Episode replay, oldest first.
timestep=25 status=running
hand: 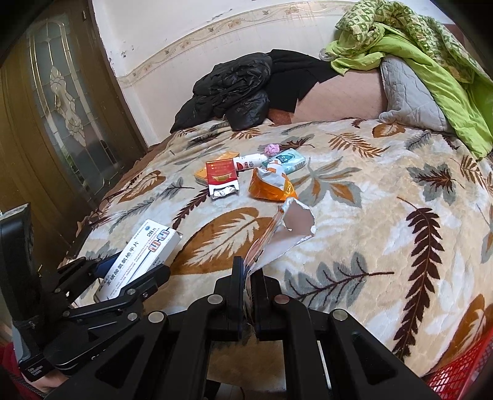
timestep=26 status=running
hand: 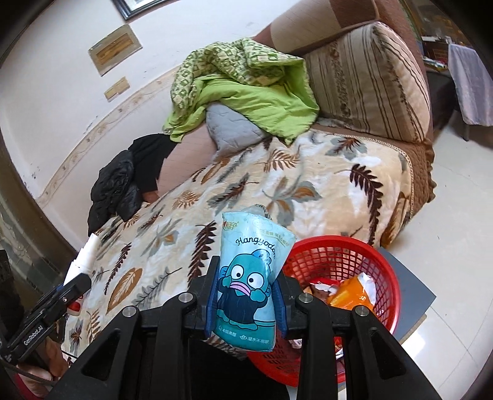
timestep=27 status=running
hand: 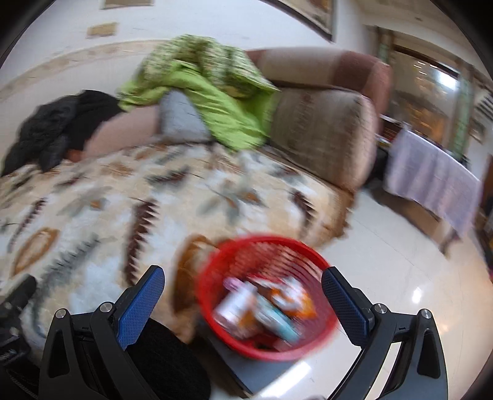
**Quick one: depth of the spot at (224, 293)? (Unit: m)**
0.312 m

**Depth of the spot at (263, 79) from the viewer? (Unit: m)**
0.697 m

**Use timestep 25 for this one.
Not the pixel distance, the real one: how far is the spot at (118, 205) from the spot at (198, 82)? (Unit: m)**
0.662 m

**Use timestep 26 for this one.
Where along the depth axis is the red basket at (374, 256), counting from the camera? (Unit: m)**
0.199 m

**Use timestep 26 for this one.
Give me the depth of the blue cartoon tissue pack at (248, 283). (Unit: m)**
0.088 m

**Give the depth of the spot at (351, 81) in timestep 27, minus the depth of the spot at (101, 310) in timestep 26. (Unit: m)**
0.089 m

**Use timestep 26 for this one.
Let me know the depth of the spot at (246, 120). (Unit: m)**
0.733 m

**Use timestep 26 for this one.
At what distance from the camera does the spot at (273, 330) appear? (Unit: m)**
0.083 m

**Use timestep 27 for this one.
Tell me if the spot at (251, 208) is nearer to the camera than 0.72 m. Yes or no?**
yes

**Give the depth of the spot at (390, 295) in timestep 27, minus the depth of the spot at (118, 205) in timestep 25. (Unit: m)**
0.220 m

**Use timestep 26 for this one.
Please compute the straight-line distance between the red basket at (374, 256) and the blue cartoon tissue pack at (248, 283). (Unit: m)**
0.203 m

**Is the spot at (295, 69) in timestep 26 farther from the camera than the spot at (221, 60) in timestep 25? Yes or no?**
no

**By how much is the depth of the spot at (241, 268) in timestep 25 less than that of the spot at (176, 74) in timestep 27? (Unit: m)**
0.580 m

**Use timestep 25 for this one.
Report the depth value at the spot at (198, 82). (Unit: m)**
0.721 m

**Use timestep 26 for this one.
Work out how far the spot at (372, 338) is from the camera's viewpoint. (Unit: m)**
0.049 m

